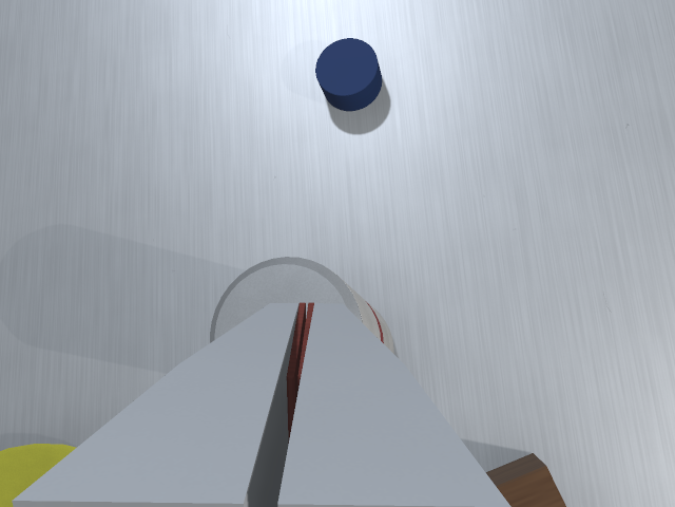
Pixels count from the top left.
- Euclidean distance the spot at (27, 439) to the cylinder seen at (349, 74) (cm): 32
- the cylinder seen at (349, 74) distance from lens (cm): 37
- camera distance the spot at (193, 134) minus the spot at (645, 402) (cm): 9
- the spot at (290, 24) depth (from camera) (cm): 41
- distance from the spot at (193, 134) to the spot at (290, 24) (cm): 10
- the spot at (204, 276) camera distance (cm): 38
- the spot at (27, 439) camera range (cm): 38
